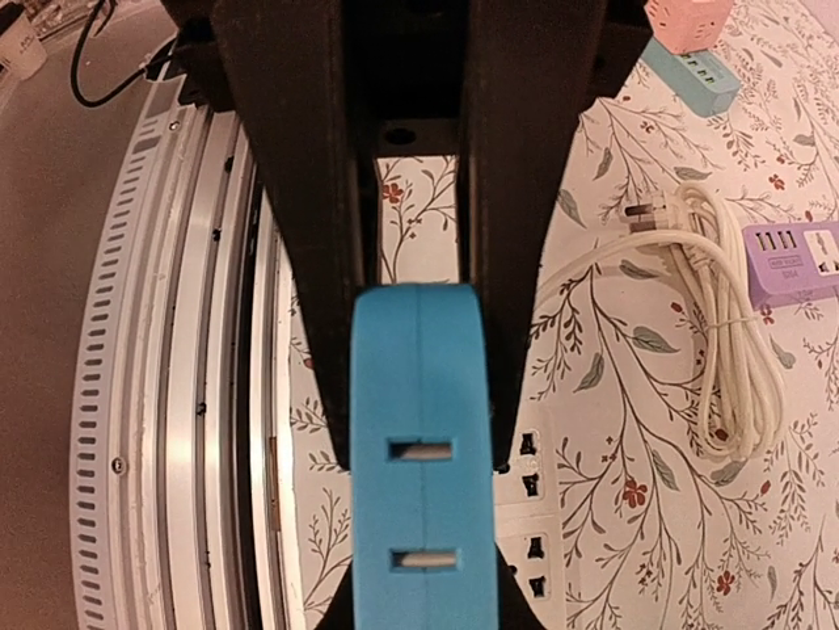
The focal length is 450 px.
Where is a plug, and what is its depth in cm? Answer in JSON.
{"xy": [424, 486], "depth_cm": 4.7}
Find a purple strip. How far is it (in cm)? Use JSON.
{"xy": [800, 256], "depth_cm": 22.0}
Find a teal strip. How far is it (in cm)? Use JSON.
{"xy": [688, 72], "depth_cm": 28.5}
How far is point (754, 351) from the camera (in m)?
0.203
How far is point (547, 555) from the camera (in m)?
0.181
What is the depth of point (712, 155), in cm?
28.6
